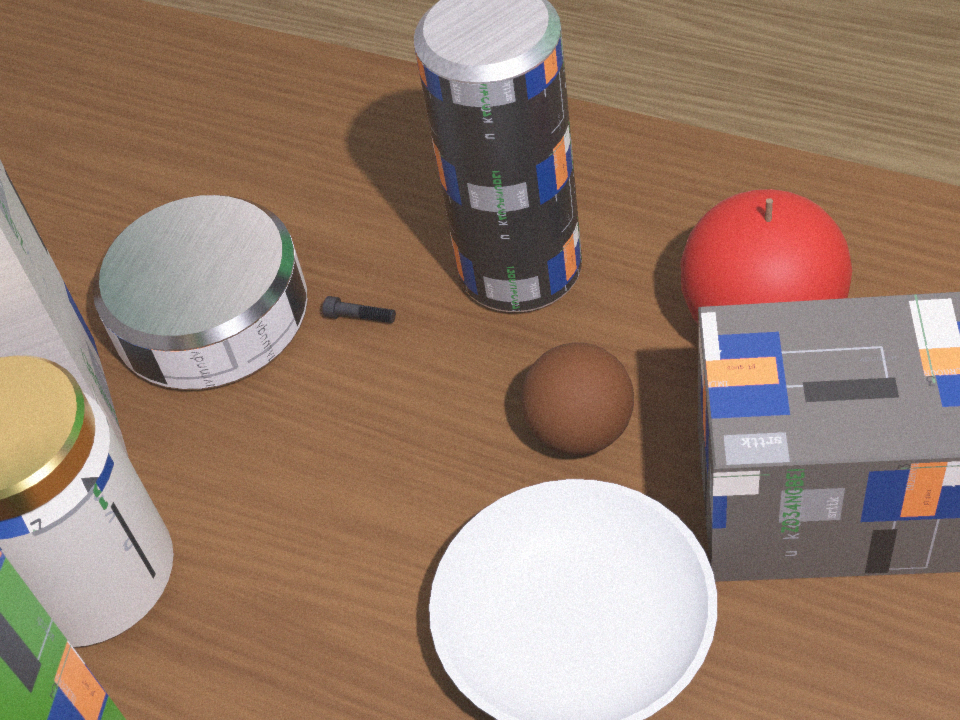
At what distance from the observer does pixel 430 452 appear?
56.9 cm

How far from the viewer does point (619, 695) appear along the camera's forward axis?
0.492m

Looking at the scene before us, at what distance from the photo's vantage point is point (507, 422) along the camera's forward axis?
57.3 cm

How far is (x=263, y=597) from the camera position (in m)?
0.538

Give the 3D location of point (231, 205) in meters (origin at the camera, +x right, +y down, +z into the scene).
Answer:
(-0.106, -0.066, 0.616)

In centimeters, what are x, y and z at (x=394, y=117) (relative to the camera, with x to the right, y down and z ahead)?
(-4.1, -11.5, 69.0)

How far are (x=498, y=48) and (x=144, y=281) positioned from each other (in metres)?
0.185

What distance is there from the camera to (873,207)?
2.034ft

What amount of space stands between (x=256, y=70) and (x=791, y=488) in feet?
1.243

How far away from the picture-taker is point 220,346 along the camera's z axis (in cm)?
57.8

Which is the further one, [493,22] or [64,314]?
[64,314]

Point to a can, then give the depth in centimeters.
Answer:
(201, 292), 58.7 centimeters

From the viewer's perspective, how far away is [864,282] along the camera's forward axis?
59.6cm

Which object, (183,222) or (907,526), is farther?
(183,222)

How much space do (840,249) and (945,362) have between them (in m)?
0.084

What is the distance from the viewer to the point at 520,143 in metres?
0.528

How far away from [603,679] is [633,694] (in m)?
0.013

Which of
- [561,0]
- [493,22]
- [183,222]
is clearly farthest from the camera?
[561,0]
